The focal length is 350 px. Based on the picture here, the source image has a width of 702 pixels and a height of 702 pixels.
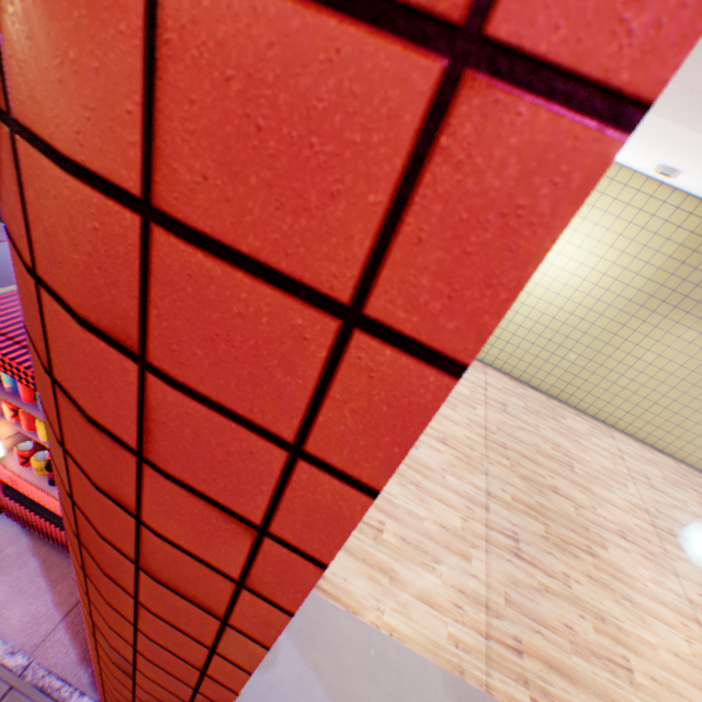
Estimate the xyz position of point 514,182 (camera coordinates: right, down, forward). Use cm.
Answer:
(11, -11, 23)

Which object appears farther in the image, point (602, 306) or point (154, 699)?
point (602, 306)

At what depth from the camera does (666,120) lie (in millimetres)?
2721

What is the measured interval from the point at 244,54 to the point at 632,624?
6.34 metres

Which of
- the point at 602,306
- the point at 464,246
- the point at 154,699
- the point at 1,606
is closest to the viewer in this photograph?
the point at 464,246

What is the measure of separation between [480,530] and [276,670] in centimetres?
288

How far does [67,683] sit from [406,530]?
3.14 metres

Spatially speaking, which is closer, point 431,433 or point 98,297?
point 98,297

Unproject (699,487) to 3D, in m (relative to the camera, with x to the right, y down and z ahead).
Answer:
(7.23, 2.84, 7.29)

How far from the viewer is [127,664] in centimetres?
123

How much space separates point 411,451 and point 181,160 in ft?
17.4

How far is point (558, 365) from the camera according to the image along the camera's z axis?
777cm

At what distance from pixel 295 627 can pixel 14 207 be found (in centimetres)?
367

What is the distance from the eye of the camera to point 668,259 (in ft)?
20.7

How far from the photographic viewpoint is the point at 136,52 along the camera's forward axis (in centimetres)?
27

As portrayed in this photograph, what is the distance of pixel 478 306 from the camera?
273mm

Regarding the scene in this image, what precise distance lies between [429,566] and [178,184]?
4.54 metres

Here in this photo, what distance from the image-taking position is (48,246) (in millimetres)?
442

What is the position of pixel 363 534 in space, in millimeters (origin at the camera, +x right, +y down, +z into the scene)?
(142, 2064, 3943)

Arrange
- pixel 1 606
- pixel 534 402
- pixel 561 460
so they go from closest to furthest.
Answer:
pixel 1 606, pixel 561 460, pixel 534 402

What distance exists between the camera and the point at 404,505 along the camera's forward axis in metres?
4.44

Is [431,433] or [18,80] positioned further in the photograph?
[431,433]

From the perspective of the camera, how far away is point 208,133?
11.0 inches
